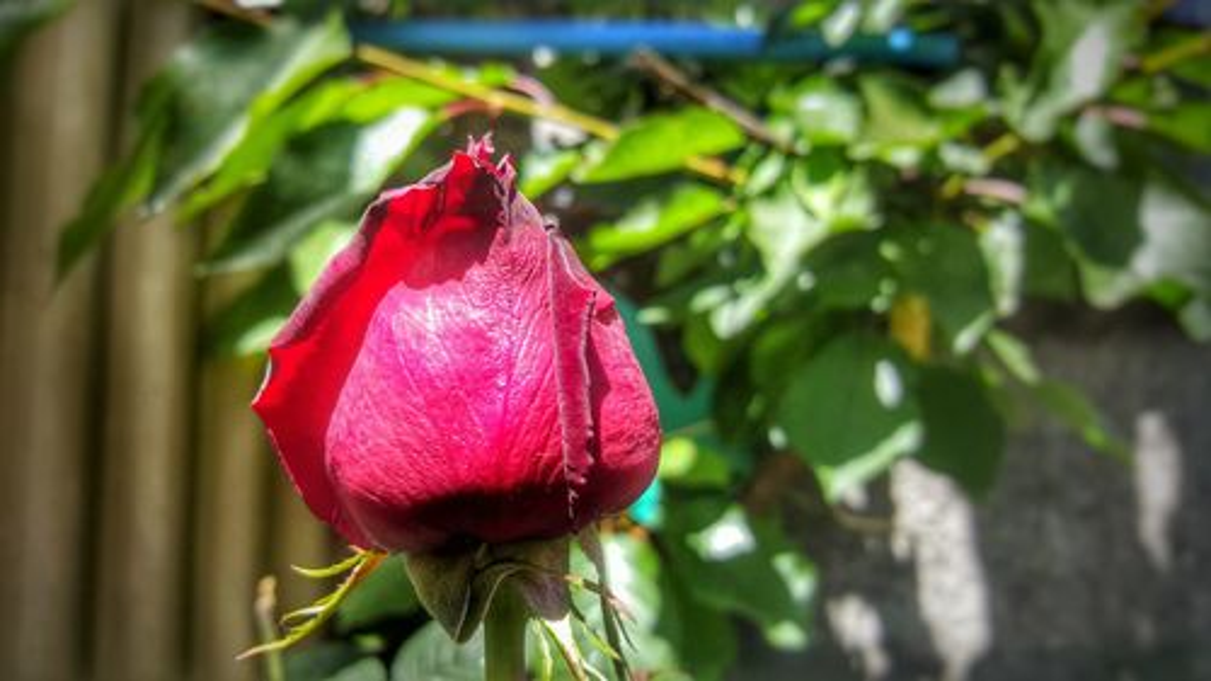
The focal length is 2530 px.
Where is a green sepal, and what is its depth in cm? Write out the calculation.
Pixel: (485, 575)
Edge pixels: (417, 590), (565, 573)
Size in pixels = sqrt((565 - 417)^2 + (590 - 573)^2) = 149 px
Physical size: about 2.0 cm
Distance = focal length * physical size / size in pixels = 2530 * 2.0 / 149 = 34.0 cm
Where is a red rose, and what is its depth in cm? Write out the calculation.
Pixel: (461, 374)
Edge pixels: (359, 233), (567, 529)
Size in pixels = sqrt((567 - 359)^2 + (529 - 233)^2) = 362 px
Physical size: about 4.8 cm
Distance = focal length * physical size / size in pixels = 2530 * 4.8 / 362 = 33.5 cm
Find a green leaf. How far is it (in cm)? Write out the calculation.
Pixel: (202, 117)
Edge pixels: (59, 245), (335, 15)
Size in pixels = sqrt((335 - 59)^2 + (245 - 15)^2) = 359 px
Physical size: about 8.1 cm
Distance = focal length * physical size / size in pixels = 2530 * 8.1 / 359 = 57.1 cm
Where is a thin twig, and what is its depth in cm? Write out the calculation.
Pixel: (708, 98)
Edge pixels: (635, 52), (793, 151)
Size in pixels = sqrt((793 - 635)^2 + (151 - 52)^2) = 186 px
Physical size: about 4.2 cm
Distance = focal length * physical size / size in pixels = 2530 * 4.2 / 186 = 57.1 cm
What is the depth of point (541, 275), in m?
0.340
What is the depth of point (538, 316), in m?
0.339
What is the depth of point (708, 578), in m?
0.591
